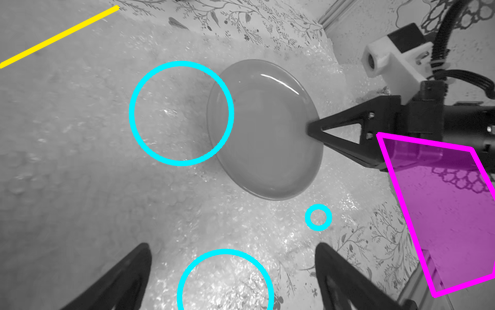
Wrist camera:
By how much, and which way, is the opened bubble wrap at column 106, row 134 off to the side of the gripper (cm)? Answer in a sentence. Centering the tool tip on the opened bubble wrap at column 106, row 134 calls for a sideways translation of 12.4 cm left.
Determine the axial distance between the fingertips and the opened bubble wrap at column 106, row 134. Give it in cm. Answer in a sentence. The axial distance from the jaws to the opened bubble wrap at column 106, row 134 is 9.2 cm.
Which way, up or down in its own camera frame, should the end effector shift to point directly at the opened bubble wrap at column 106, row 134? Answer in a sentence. Aiming the end effector at the opened bubble wrap at column 106, row 134 requires, in the camera image, a move up.
